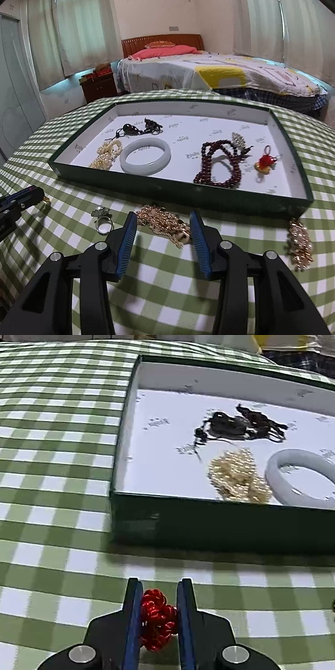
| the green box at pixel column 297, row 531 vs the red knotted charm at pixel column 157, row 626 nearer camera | The red knotted charm. |
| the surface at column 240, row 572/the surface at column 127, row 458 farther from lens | The surface at column 127, row 458. |
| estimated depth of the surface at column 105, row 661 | 77 millimeters. |
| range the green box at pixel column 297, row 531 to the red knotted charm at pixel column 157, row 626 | 91 millimeters. |
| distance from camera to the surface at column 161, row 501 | 150 millimeters. |
